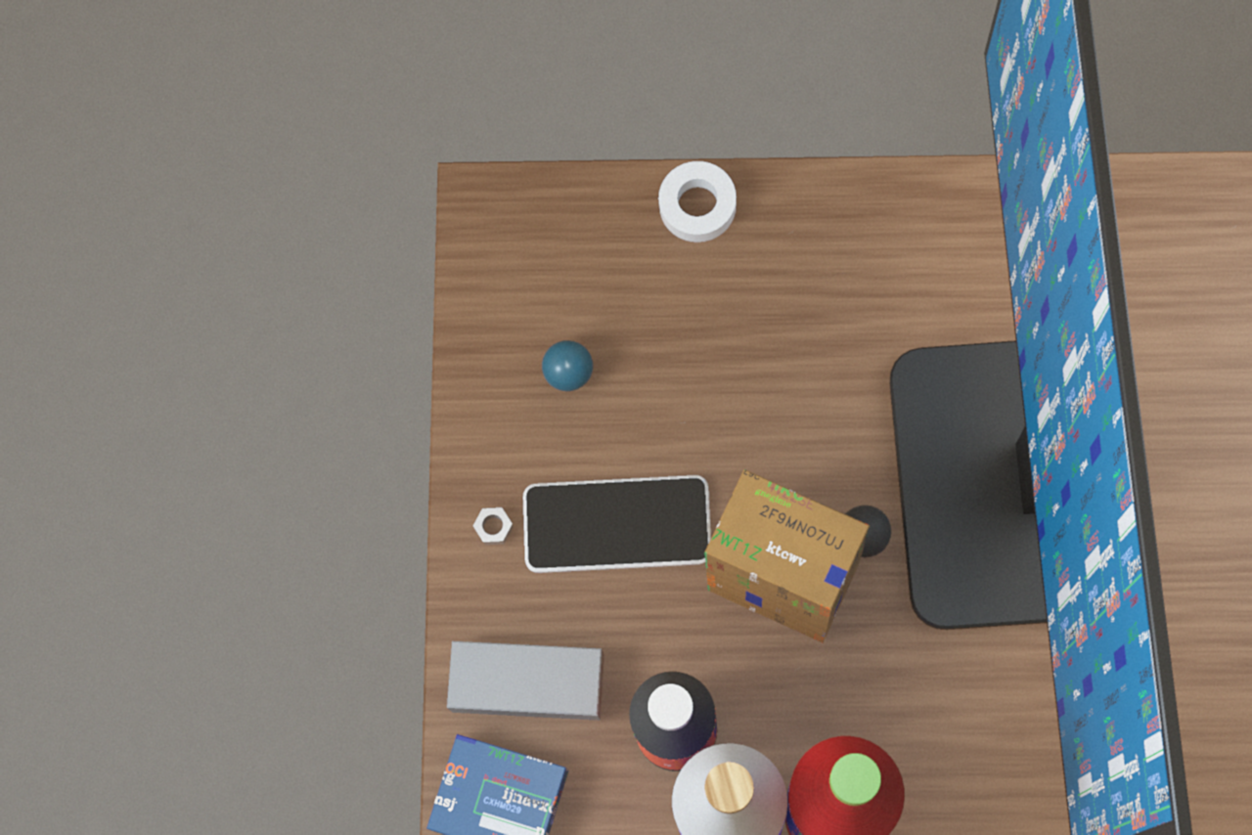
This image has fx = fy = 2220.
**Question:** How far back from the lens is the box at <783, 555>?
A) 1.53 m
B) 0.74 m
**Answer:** A

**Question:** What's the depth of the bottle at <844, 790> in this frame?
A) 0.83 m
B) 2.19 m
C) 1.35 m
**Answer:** C

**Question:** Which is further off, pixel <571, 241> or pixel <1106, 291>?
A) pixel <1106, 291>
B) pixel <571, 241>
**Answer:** B

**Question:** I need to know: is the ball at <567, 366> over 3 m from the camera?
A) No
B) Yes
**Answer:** A

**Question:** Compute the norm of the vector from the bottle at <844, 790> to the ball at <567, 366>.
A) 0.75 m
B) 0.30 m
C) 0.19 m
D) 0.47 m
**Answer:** D

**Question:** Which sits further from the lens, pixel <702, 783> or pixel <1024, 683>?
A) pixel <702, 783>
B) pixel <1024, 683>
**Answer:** B

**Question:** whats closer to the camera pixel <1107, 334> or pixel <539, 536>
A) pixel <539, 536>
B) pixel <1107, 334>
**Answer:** B

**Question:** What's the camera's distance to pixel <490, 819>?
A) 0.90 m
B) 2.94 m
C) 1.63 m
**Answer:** C

